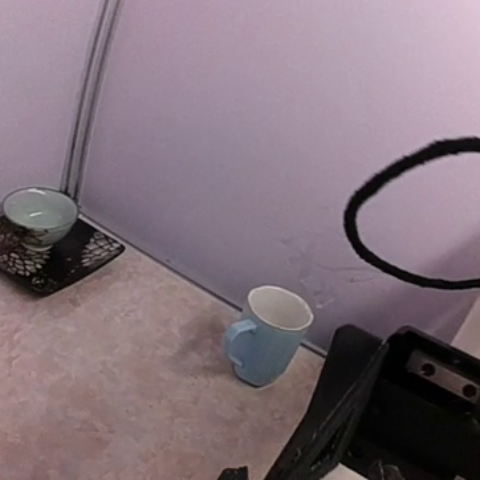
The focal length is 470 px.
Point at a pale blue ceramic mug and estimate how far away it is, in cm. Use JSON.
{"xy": [261, 344], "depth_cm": 53.7}
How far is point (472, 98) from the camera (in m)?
0.574
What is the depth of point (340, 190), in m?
0.684
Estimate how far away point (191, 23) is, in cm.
67.4
